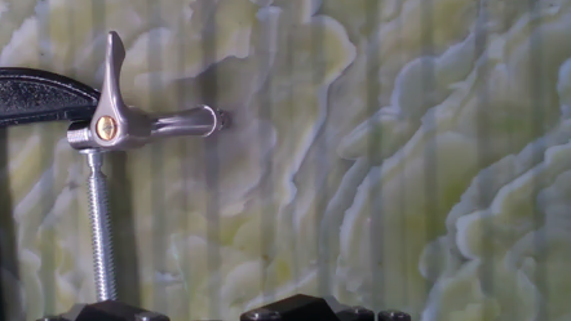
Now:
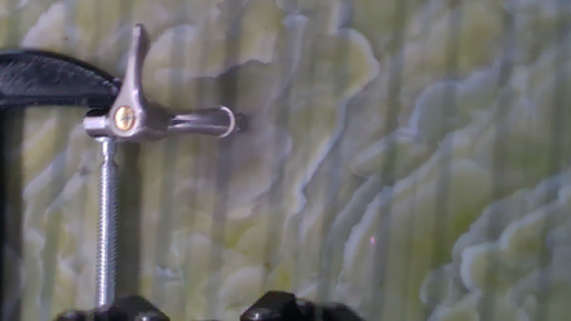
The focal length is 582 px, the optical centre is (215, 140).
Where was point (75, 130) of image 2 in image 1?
[59, 145]
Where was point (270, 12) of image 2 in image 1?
[242, 6]
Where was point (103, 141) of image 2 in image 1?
[89, 152]
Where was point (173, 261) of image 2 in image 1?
[173, 264]
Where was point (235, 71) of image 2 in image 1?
[214, 69]
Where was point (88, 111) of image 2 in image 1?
[70, 124]
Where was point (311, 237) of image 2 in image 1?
[307, 226]
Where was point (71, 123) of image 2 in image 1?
[55, 137]
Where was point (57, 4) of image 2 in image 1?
[30, 20]
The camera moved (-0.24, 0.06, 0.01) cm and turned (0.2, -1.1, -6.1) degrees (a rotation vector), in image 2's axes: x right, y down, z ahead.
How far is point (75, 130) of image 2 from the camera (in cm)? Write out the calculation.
In image 1: (59, 145)
Lens distortion: small
Corrected for the turn = (59, 145) rotated by (-0.2, 1.1, 6.1) degrees = (71, 131)
Shift in x = 71 − 75 = -4 px, too small to triangulate
Depth ≈ 42.6 cm
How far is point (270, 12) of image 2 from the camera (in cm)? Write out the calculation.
In image 1: (242, 6)
Lens distortion: small
Corrected for the turn = (242, 6) rotated by (-0.2, 1.1, 6.1) degrees = (267, 12)
Shift in x = 267 − 270 = -3 px, too small to triangulate
Depth ≈ 42.6 cm
